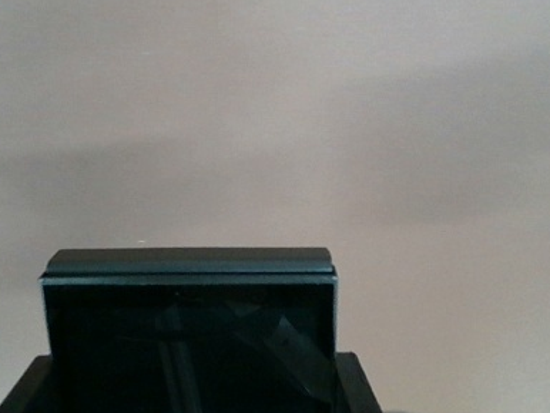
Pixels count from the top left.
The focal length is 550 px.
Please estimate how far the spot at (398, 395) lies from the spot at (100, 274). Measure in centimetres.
33 cm.
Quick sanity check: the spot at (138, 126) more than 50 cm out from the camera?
No.
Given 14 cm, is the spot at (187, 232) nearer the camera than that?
No.
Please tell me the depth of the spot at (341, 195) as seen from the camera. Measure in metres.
0.32 m.
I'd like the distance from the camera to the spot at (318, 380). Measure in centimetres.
14 cm.
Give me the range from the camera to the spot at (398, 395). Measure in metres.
0.41 m.
